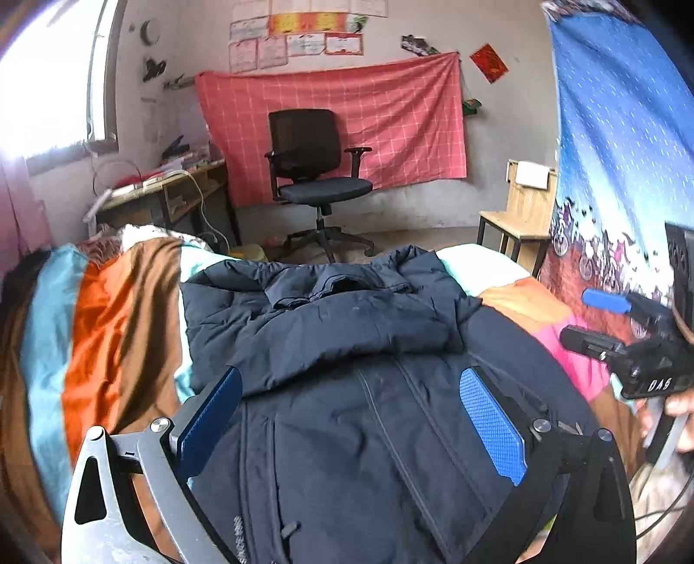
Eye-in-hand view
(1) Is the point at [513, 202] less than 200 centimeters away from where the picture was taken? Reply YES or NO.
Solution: YES
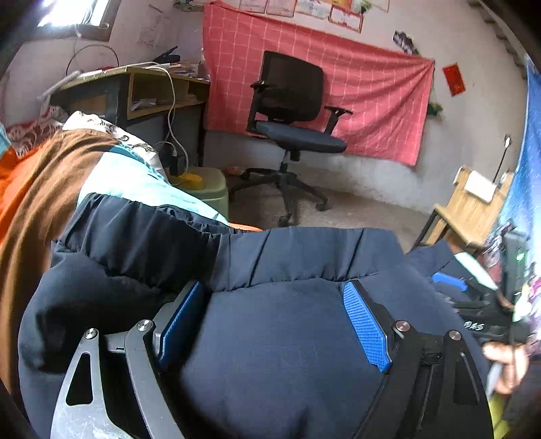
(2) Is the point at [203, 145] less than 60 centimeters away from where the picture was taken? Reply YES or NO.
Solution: NO
